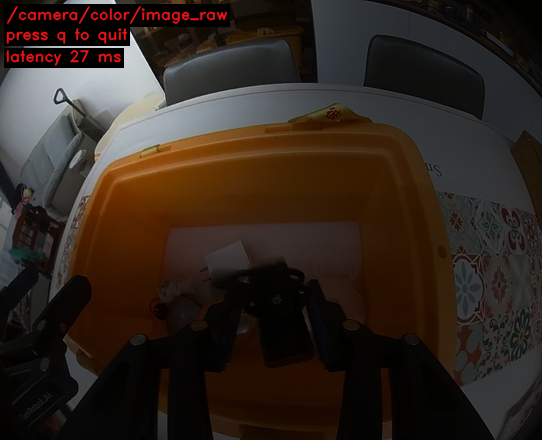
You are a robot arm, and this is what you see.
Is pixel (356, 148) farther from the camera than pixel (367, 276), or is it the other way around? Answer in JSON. {"estimate": "pixel (367, 276)"}
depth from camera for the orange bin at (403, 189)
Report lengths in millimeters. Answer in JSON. {"estimate_mm": 115}
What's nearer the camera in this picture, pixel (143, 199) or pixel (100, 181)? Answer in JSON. {"estimate": "pixel (100, 181)"}
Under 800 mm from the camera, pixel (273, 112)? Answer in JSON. {"estimate": true}
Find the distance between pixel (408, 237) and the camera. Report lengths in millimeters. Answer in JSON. {"estimate_mm": 107}
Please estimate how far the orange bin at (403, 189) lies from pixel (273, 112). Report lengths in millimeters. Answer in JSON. {"estimate_mm": 339}
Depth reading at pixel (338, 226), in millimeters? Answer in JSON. {"estimate_mm": 235}
